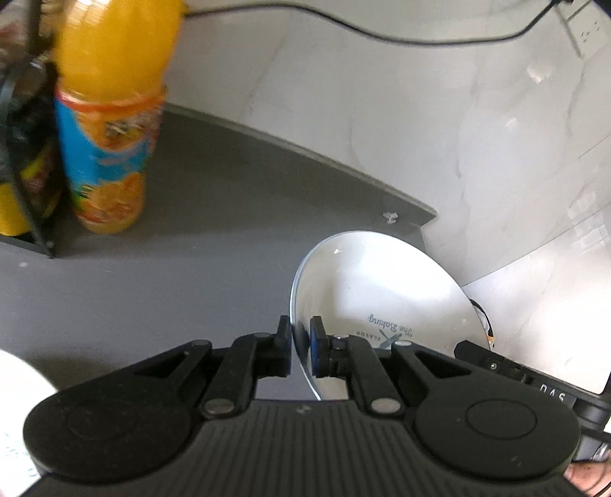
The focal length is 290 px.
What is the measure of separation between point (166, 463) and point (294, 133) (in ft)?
1.279

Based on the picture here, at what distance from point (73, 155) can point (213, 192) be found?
201 millimetres

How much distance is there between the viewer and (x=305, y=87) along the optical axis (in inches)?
12.00

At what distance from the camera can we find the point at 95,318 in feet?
0.692

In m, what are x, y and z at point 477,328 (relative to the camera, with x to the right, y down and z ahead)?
(0.148, 0.063, 0.203)

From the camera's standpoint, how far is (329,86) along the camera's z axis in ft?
1.001

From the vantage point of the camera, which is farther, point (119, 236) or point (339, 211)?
point (339, 211)

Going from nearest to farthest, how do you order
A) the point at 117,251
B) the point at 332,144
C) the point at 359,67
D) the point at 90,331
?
the point at 90,331 → the point at 117,251 → the point at 359,67 → the point at 332,144

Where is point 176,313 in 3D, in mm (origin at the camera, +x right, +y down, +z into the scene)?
(-125, 58, 258)

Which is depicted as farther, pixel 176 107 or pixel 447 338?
pixel 176 107

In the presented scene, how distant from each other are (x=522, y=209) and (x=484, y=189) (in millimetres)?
187

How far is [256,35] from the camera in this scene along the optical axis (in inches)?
9.41

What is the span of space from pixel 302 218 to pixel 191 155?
0.181 m

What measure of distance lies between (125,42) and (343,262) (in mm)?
204

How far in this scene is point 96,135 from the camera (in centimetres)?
14.1

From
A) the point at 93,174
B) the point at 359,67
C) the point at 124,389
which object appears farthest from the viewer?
the point at 359,67

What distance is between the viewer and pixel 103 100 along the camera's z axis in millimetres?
123

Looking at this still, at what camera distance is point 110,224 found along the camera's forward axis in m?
0.235

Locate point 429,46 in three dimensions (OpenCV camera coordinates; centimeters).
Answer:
(14.9, -24.4, 24.3)

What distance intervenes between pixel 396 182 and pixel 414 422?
46.5cm

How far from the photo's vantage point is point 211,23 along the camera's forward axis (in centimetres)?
21.7

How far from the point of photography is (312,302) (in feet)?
0.601

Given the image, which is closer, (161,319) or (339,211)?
(161,319)
